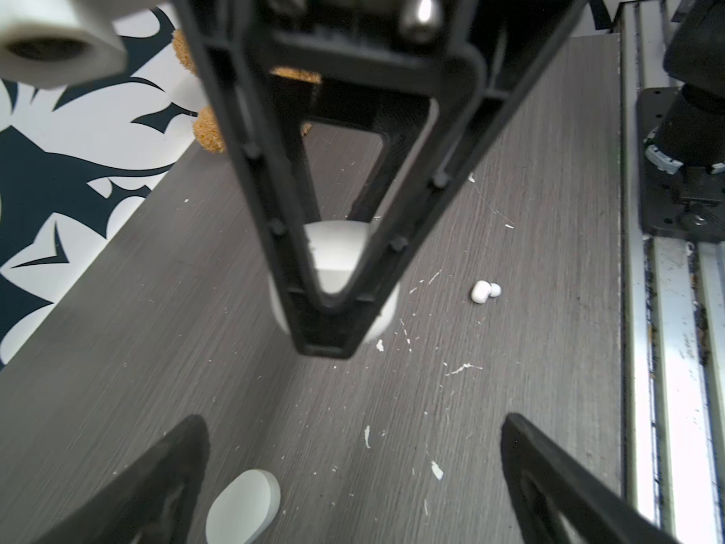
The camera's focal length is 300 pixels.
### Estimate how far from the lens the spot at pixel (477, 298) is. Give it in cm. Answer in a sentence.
In camera coordinates, the spot at pixel (477, 298) has a depth of 30.0 cm.

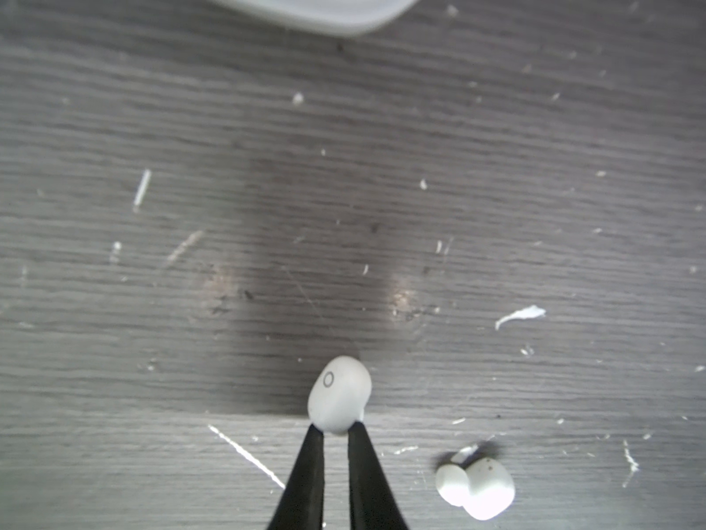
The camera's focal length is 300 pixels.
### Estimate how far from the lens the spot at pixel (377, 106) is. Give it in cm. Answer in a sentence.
In camera coordinates, the spot at pixel (377, 106) has a depth of 6.9 cm.

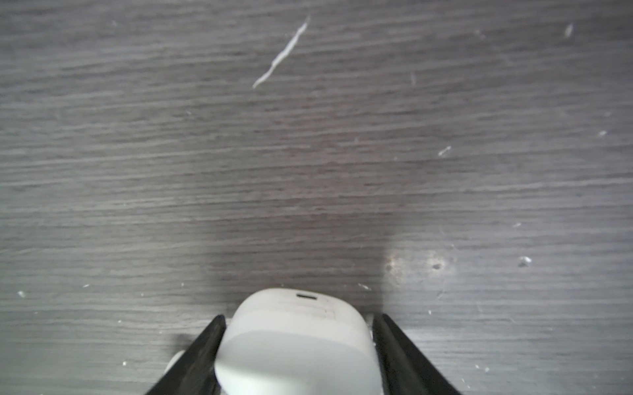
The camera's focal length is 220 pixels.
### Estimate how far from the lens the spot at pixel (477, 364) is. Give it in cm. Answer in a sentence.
In camera coordinates, the spot at pixel (477, 364) has a depth of 10.1 cm.

